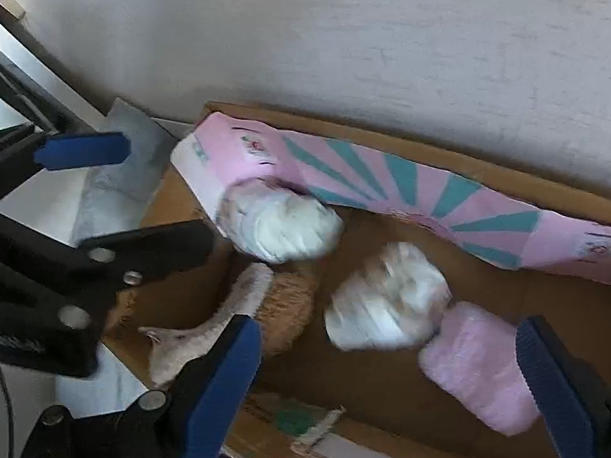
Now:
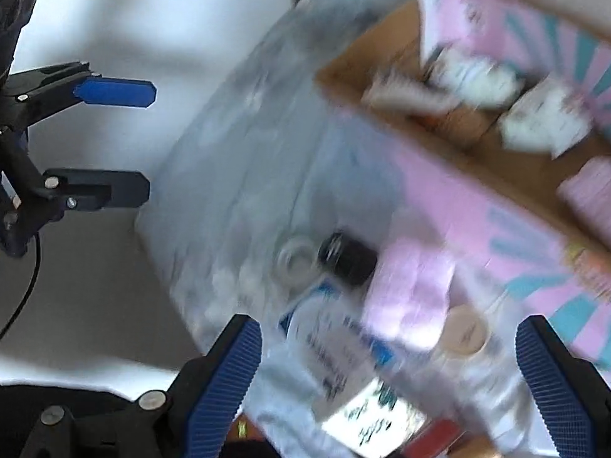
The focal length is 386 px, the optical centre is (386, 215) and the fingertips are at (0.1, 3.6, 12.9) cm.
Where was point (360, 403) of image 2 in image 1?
out of view
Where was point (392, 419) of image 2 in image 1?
out of view
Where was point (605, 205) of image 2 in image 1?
[480, 384]
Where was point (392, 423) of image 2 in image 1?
out of view
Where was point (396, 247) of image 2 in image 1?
out of view
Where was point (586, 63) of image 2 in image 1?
[411, 186]
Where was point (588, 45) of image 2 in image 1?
[405, 167]
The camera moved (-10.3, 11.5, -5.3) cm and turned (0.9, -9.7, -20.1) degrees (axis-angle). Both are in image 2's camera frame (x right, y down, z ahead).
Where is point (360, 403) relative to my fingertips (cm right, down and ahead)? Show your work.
In image 1: out of view, so can't triangulate
Depth by eye: about 19.3 cm
Right of the camera: about -1.4 cm
Down from the camera: about 10.3 cm
From the fingertips = (right, down, depth) - fingertips = (-1.4, 10.3, 19.3) - (0.1, 3.6, 12.9) = (-1.5, 6.7, 6.4) cm
Between the fingers? no
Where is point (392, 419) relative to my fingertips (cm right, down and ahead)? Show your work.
In image 1: out of view, so can't triangulate
Depth by eye: about 20.0 cm
Right of the camera: about 0.4 cm
Down from the camera: about 11.8 cm
From the fingertips = (right, down, depth) - fingertips = (0.4, 11.8, 20.0) - (0.1, 3.6, 12.9) = (0.3, 8.2, 7.1) cm
Between the fingers? no
